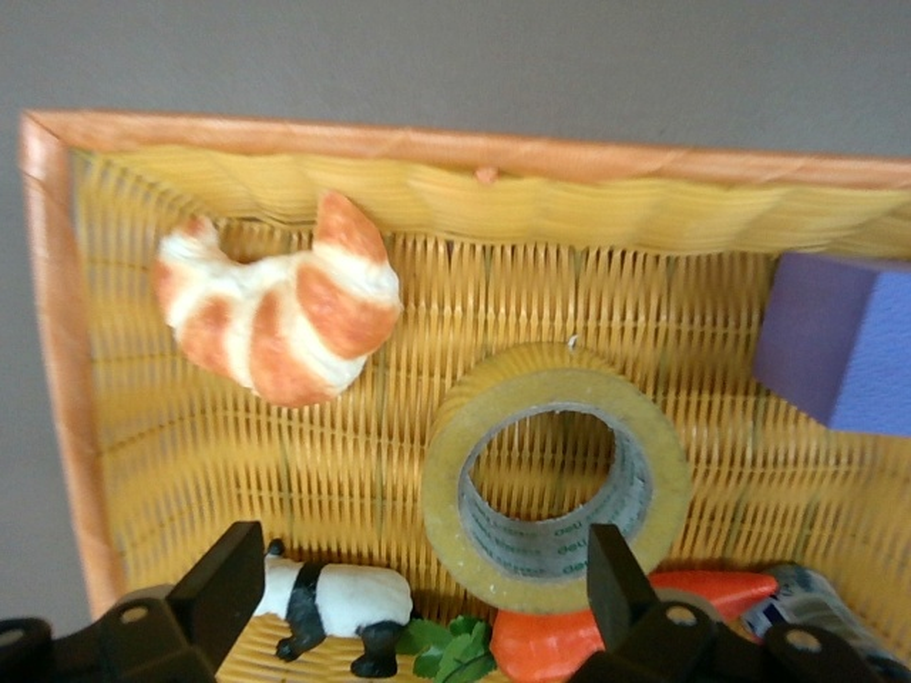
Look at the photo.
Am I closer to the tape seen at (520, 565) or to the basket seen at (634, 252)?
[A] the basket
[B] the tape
B
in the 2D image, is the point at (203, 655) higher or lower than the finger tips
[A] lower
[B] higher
A
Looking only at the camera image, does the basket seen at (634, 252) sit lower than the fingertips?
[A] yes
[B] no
B
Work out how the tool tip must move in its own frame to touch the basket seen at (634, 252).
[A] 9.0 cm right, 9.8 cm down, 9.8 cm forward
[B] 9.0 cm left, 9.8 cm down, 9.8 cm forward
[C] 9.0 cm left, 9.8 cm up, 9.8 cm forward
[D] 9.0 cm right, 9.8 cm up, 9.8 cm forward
D
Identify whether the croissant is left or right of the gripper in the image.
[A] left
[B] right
A
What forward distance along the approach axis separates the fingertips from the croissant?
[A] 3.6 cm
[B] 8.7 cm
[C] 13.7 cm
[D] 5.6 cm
D
